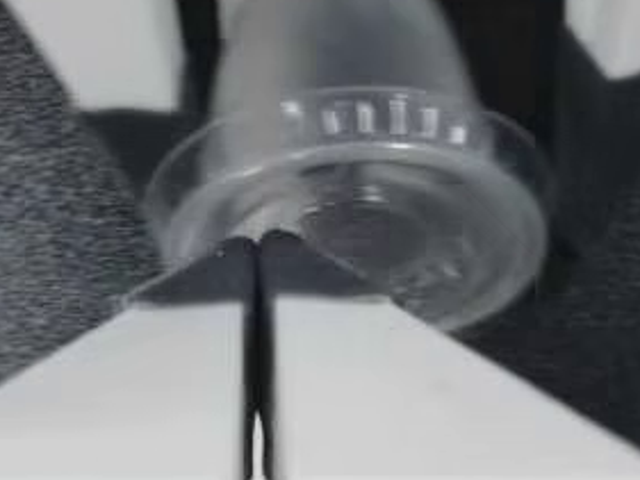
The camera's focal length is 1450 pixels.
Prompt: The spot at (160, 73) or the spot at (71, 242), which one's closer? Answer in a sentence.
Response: Of the spot at (71, 242) and the spot at (160, 73), nearest the camera position is the spot at (160, 73).

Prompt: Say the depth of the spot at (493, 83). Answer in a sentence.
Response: Seen from the camera, the spot at (493, 83) lies at a depth of 18.2 centimetres.

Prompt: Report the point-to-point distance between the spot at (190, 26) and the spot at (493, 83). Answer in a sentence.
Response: The distance from the spot at (190, 26) to the spot at (493, 83) is 3.8 centimetres.

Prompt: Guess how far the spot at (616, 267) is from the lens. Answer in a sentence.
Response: The distance between the lens and the spot at (616, 267) is 17.9 centimetres.

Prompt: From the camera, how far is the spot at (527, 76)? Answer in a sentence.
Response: The spot at (527, 76) is at a depth of 18.1 centimetres.

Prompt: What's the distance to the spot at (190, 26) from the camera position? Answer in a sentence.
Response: The camera sees the spot at (190, 26) at a depth of 18.2 centimetres.

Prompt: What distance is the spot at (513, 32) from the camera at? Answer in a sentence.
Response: Measured from the camera, the spot at (513, 32) is 18.2 centimetres away.

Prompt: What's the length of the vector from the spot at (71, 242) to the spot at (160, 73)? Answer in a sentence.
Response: From the spot at (71, 242) to the spot at (160, 73) it is 5.0 centimetres.

